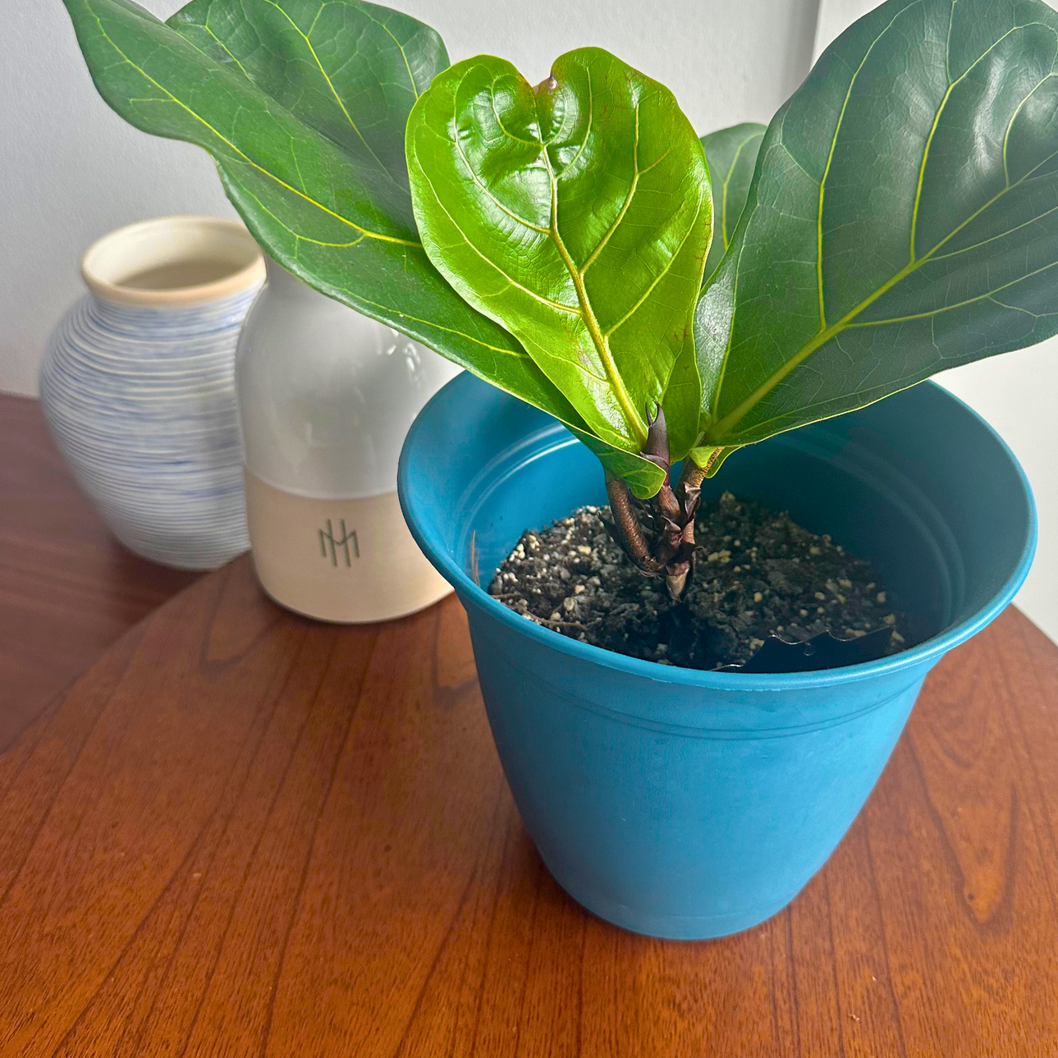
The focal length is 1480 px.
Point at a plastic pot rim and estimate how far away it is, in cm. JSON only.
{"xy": [716, 677], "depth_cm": 41.6}
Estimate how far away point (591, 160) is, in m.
0.457
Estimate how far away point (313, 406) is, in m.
0.610
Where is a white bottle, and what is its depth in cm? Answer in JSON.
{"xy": [331, 452], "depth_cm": 61.7}
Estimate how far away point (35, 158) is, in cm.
97.5
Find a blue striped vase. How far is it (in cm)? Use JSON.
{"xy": [157, 386], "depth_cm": 74.8}
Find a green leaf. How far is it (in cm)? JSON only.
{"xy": [304, 144], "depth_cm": 43.4}
